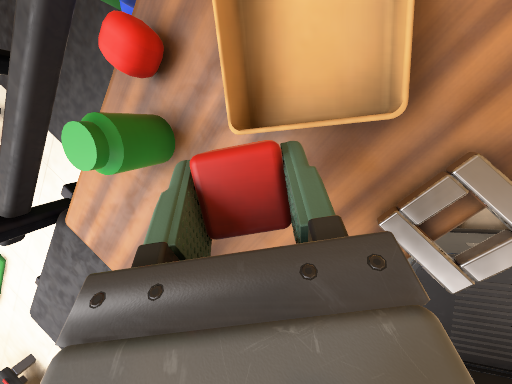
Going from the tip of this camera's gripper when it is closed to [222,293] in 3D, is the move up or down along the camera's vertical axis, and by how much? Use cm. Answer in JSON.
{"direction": "down", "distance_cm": 3.6}

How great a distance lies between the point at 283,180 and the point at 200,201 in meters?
0.042

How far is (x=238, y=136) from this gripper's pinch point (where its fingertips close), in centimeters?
12.5

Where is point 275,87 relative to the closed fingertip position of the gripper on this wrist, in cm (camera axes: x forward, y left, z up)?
(8.2, -2.5, 8.9)

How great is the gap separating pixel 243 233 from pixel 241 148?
42mm

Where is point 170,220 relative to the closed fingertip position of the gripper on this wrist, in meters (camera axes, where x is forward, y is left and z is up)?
(-0.040, 0.027, -0.020)

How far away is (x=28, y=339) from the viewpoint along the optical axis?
8.414ft

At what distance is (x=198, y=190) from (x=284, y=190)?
4.1 centimetres

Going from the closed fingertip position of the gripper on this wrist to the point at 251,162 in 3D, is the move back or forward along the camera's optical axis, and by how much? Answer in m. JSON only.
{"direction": "back", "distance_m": 0.026}

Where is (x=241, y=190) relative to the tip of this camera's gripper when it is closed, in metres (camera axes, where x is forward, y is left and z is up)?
(-0.023, 0.000, -0.008)

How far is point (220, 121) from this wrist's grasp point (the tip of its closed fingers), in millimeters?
138

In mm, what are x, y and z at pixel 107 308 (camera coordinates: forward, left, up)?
(63, 42, -33)

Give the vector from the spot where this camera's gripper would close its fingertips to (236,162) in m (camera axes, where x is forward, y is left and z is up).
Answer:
(-0.026, 0.002, 0.005)

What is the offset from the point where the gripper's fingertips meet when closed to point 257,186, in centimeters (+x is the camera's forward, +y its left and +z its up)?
(-2.4, -0.8, -0.6)

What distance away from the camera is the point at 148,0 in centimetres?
23.7

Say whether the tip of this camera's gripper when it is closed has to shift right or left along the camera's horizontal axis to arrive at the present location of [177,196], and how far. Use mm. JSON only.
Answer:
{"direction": "left", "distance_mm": 28}

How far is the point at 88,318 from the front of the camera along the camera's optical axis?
0.062 m

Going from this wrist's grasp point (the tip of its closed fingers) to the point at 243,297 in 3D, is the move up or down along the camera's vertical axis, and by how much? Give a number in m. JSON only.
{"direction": "down", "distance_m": 0.036}

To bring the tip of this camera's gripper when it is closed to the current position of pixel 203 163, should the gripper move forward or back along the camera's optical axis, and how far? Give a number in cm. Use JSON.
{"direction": "back", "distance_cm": 2.5}

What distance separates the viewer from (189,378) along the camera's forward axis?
0.049 metres
